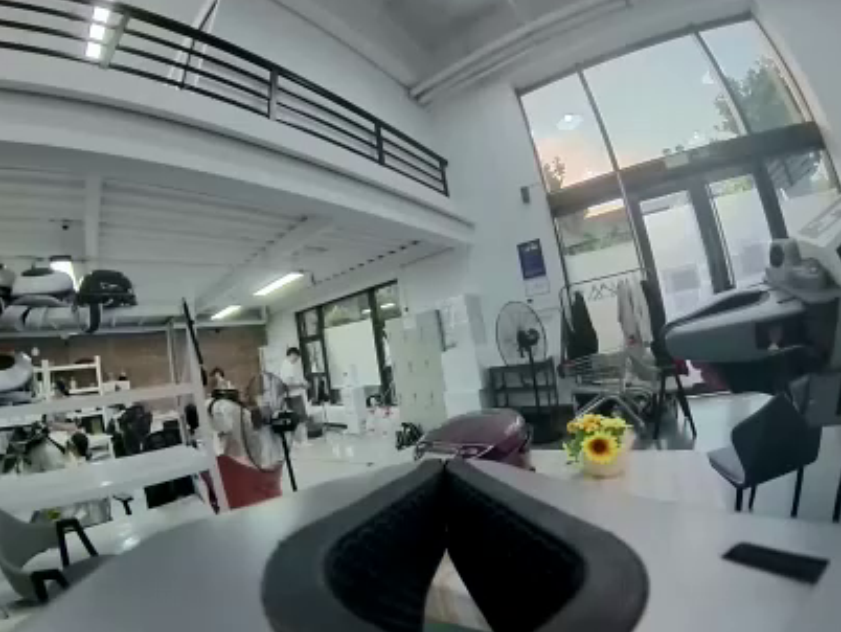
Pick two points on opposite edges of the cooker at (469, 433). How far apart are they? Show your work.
Physical span ~ 25.8 cm
Opposite edges: (431, 429), (527, 439)
Apparent span = sqrt((527 - 431)**2 + (439 - 429)**2) = 97 px
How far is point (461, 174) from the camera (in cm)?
436.5
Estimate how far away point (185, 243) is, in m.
2.908
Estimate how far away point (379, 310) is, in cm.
545.4
